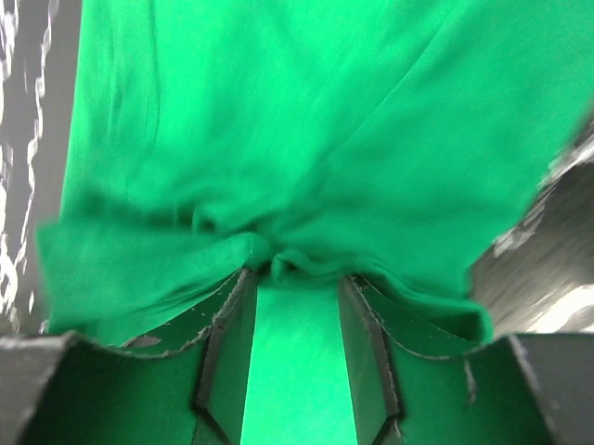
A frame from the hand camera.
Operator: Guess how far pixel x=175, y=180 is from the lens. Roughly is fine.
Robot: 17 centimeters
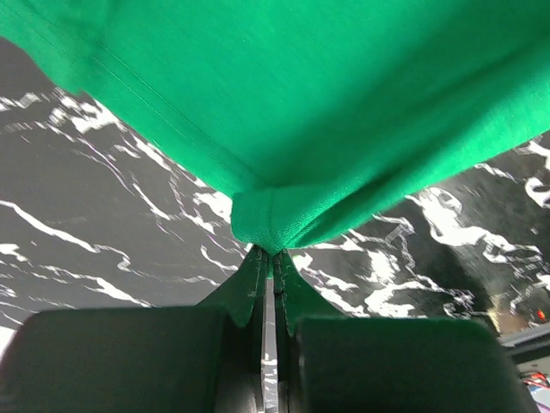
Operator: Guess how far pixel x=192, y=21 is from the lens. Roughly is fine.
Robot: 12 centimeters
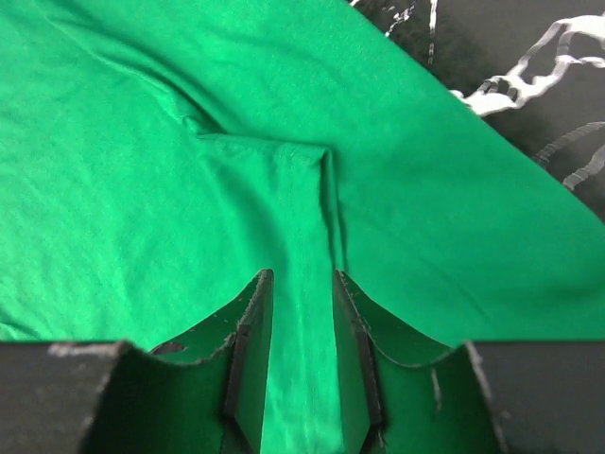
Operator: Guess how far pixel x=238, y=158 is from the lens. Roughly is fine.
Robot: 19 centimeters
